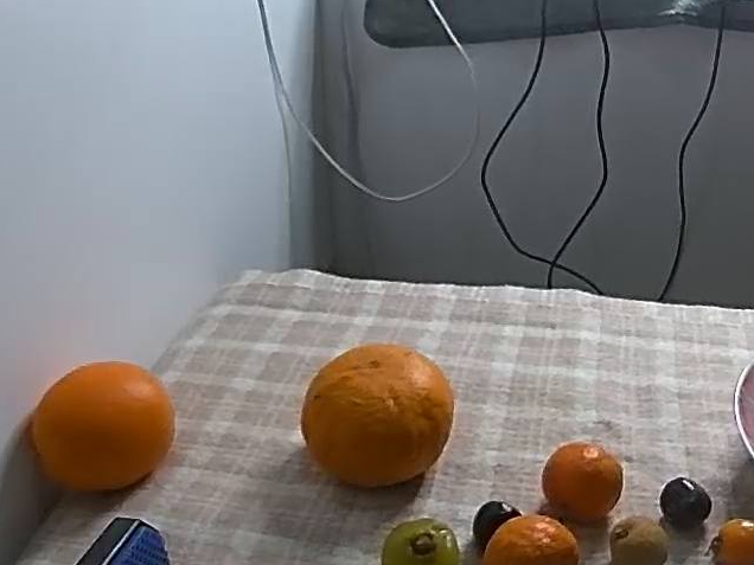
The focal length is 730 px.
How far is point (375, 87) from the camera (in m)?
0.721
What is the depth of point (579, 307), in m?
0.488
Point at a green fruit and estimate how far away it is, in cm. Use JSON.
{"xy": [421, 552], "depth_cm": 28.0}
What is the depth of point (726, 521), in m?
0.323
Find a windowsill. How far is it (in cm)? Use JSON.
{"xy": [487, 1], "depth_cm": 65.6}
